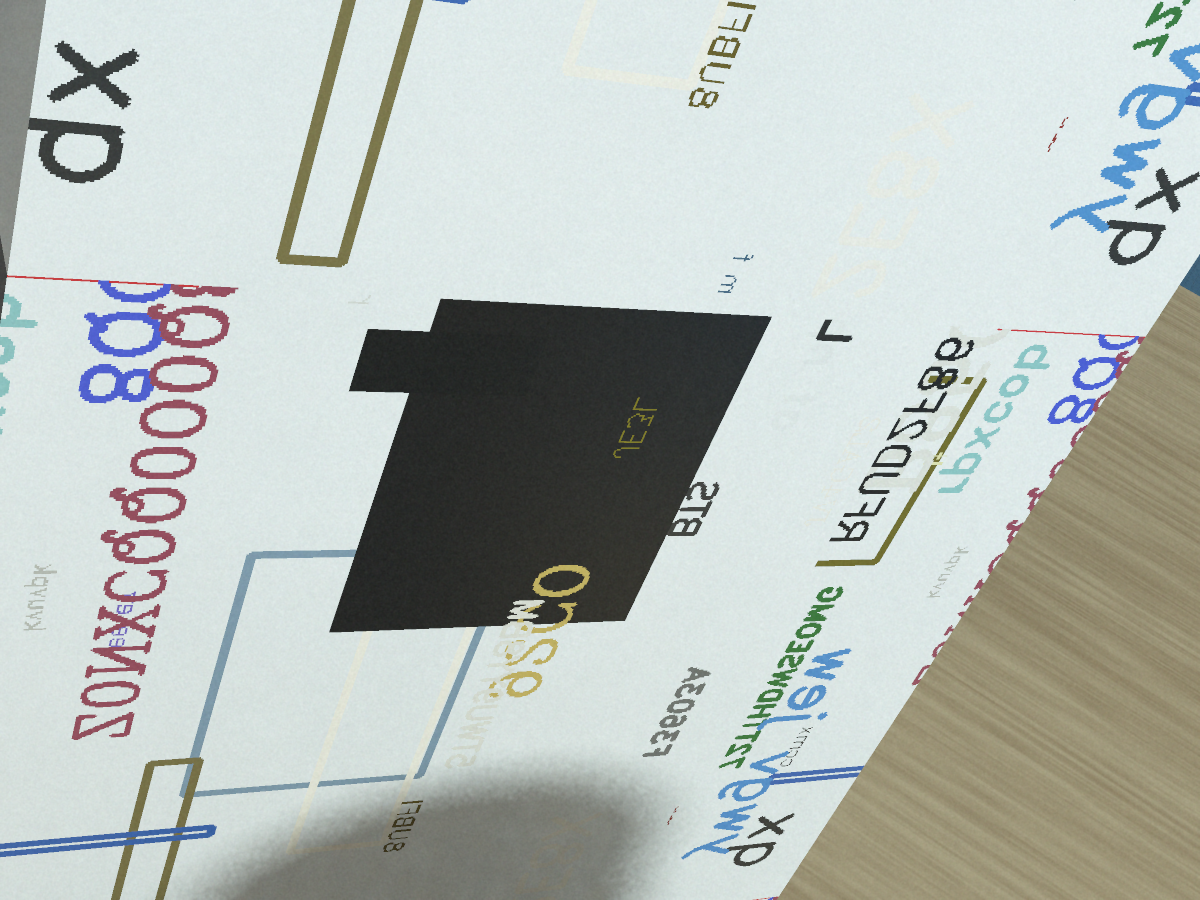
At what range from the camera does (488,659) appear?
0.24 meters

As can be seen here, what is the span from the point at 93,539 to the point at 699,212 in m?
0.08

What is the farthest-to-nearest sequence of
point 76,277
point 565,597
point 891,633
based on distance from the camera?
point 891,633, point 565,597, point 76,277

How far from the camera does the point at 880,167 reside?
0.651ft

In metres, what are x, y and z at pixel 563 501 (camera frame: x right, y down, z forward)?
(-0.005, 0.007, 0.220)

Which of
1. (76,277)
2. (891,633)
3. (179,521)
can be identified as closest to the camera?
(76,277)

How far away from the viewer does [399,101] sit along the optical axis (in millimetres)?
170

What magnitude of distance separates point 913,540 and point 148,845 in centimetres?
11.7

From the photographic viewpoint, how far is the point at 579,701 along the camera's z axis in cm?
25.2

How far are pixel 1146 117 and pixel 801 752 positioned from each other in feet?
0.40

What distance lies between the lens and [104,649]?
0.690 ft

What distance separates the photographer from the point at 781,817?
0.973 ft

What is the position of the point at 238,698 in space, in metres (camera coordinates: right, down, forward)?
(-0.047, 0.032, 0.225)

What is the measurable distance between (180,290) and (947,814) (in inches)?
10.43

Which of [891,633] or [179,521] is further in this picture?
[891,633]

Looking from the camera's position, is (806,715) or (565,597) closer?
(565,597)

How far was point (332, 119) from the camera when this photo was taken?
0.17 metres

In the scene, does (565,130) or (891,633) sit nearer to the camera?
(565,130)

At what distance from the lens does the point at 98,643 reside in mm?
209

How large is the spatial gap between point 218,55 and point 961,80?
83 millimetres

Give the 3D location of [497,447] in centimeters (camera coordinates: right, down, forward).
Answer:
(-1.2, 0.0, 20.9)

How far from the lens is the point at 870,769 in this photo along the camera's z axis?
394 millimetres
